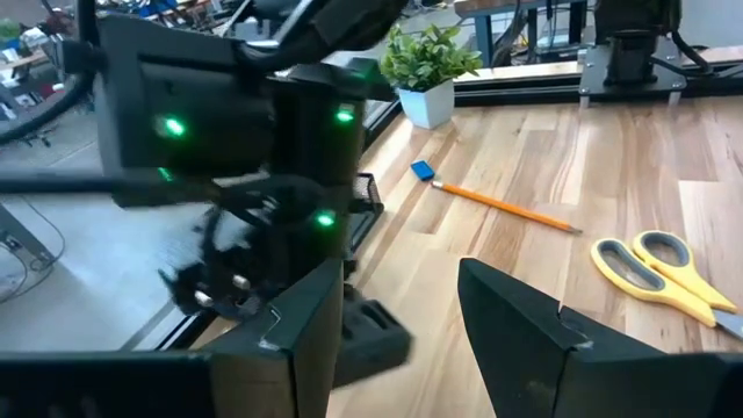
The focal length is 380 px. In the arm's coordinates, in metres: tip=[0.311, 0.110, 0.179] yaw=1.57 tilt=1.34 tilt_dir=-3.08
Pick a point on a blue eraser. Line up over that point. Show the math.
Blue eraser: pixel (420, 170)
Going straight down, the gripper lands: below the picture
Offset right in the picture ≈ 0.010 m
Offset up in the picture ≈ 0.380 m
Picture right, in the arm's axes = (cos(yaw), sin(yaw)) = (cos(1.57), sin(1.57)) = (0.001, 1.000)
Picture up, in the arm's axes = (-sin(yaw), cos(yaw)) = (-1.000, 0.001)
Move = offset right × picture right + offset up × picture up = 0.010 × (0.001, 1.000) + 0.380 × (-1.000, 0.001) = (-0.380, 0.010) m
Target = tip + move = (0.311, 0.110) + (-0.380, 0.010) = (-0.069, 0.120) m
Distance to move = √((-0.380)² + 0.010²) = 0.380 m
Lined up before moving (within 0.02 m)? 0.380 ≥ 0.02, so no
